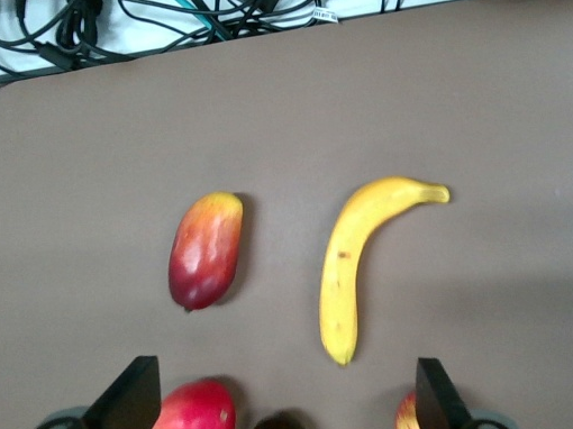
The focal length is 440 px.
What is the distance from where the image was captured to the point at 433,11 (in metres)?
0.413

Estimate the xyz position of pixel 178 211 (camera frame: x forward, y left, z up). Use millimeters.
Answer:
(483, 117, 3)

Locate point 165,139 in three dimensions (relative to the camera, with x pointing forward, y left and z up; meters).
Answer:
(0.490, 0.133, 0.083)

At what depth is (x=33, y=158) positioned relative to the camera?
1.773 feet

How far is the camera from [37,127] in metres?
0.541

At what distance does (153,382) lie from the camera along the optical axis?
5.89 inches

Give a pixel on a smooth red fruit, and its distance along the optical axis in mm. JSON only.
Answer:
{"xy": [194, 421], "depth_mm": 405}

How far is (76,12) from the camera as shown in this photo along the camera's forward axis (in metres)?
0.512

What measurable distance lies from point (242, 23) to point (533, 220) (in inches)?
14.01

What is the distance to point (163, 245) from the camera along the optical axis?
1.597 feet

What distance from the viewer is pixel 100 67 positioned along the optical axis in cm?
51.8

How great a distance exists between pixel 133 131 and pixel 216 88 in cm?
11.0

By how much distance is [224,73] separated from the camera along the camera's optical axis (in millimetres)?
473

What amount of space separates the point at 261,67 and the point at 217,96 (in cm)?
5.6

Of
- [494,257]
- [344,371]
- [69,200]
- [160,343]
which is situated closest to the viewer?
[494,257]

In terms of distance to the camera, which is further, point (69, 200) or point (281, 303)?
point (69, 200)

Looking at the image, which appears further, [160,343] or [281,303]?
[160,343]

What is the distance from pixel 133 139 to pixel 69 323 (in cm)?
22.6
